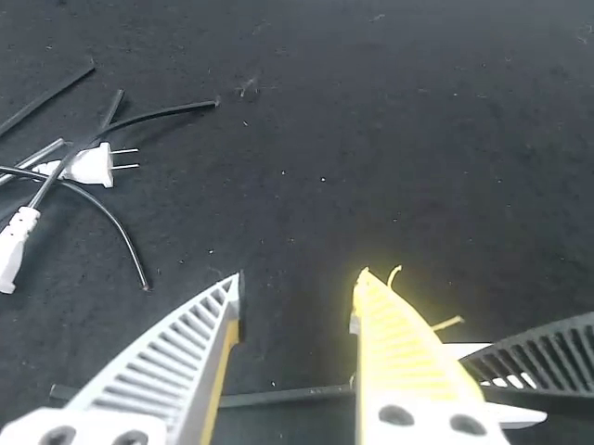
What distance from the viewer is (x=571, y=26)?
348mm

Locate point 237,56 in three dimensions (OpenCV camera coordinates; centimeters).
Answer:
(-3.6, -11.5, 30.6)

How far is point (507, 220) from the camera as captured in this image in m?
0.23

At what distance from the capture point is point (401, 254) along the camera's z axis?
21.6 centimetres

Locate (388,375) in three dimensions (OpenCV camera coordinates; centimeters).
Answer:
(2.0, 3.1, 8.1)

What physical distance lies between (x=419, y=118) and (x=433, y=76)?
0.05m

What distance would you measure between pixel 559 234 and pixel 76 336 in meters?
0.25

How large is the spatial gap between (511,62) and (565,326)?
27.1cm

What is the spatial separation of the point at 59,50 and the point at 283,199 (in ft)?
0.67

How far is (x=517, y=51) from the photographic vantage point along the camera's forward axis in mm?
324

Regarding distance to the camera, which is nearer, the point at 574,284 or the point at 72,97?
the point at 574,284

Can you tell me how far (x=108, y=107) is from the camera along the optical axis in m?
0.27

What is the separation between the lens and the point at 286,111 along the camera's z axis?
275 mm

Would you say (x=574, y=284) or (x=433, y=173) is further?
(x=433, y=173)

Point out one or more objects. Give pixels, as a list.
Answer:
- thin cable (278, 396)

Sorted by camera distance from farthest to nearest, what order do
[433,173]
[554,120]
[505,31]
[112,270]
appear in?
[505,31] > [554,120] > [433,173] > [112,270]

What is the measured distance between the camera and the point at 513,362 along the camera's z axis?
0.11m

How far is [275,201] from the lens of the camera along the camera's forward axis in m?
0.23
